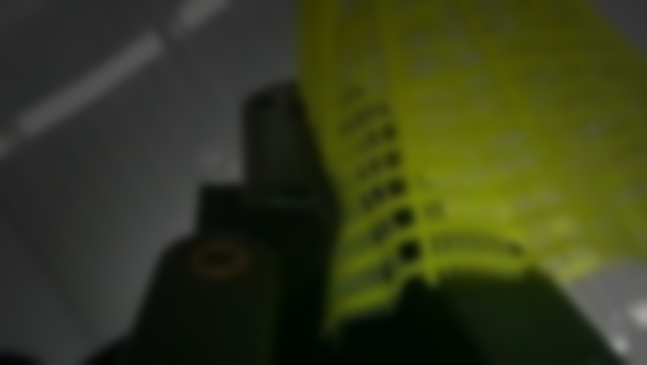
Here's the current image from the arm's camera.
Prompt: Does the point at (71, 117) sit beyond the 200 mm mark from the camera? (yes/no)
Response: Yes.

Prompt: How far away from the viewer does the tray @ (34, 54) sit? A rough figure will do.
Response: 246 mm.

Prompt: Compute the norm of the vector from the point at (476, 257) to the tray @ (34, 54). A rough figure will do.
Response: 213 mm.

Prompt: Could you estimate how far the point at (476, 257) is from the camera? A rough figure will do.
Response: 78 mm.

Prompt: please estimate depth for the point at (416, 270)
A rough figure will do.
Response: 77 mm.

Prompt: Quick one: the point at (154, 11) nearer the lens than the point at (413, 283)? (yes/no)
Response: No.

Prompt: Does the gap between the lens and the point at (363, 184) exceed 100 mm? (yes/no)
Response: No.

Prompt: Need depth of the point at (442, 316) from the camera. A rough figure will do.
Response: 71 mm.

